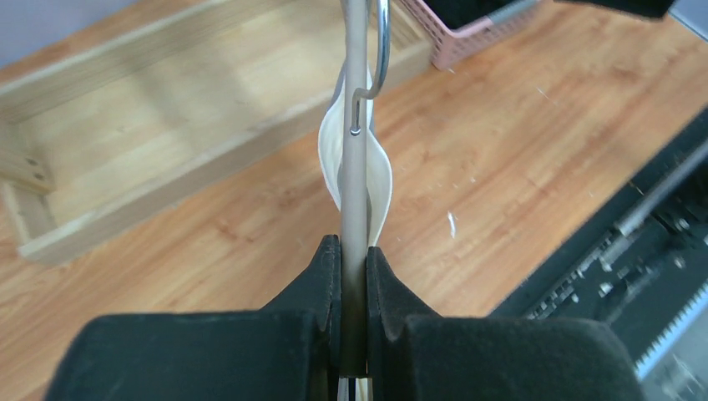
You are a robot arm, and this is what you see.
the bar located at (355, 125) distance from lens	15 centimeters.
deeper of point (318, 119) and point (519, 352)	Point (318, 119).
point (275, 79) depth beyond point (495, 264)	7 centimeters.
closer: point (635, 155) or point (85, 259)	Point (85, 259).
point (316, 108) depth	47 centimeters.
